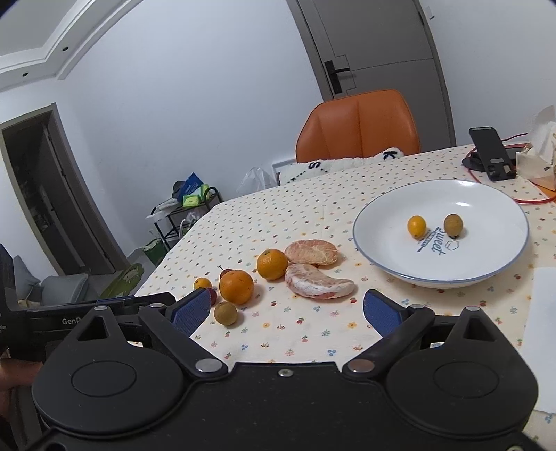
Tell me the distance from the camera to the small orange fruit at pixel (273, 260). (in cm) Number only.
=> 31.1
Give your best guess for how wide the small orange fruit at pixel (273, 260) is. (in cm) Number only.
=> 3.8
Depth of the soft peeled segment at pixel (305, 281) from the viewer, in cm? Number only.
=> 26.7
